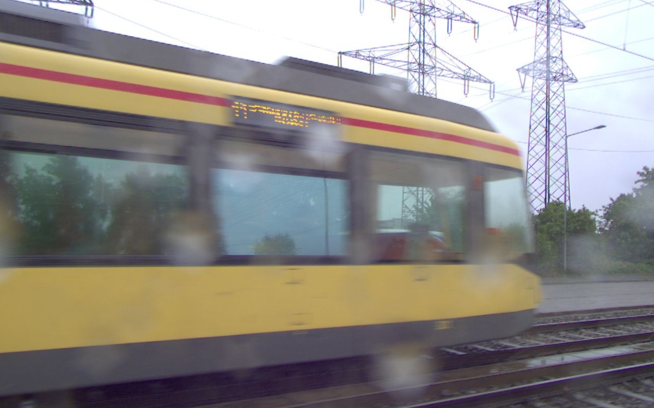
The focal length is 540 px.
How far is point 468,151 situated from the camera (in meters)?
6.88

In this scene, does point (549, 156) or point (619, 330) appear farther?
point (619, 330)

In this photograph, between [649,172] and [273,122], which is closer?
[273,122]

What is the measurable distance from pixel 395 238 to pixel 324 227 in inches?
37.1

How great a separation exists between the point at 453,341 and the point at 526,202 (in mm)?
2261

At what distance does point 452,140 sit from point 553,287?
109 inches

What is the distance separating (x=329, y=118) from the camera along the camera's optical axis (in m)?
5.84

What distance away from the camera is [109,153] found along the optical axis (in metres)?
6.76

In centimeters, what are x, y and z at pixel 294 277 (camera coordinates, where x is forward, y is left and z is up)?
(540, 33, -72)

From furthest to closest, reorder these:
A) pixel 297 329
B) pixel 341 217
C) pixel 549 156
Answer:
1. pixel 549 156
2. pixel 341 217
3. pixel 297 329

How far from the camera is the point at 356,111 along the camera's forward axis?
6.01m

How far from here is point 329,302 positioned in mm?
5606

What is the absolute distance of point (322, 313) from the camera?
557 cm

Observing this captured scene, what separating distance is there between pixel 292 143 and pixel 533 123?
14.3ft

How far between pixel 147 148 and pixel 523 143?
5.08 m

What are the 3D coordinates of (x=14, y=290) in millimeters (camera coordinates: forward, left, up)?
(4124, 2441, -652)

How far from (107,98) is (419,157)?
3473 mm

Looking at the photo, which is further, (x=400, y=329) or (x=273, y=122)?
(x=400, y=329)

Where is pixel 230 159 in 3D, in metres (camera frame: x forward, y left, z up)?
(7.56, 1.36, 0.60)

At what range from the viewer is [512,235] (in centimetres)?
737

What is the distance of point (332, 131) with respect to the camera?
5808mm

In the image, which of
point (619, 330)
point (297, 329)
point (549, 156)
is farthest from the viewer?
point (619, 330)

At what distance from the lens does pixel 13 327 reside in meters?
4.09
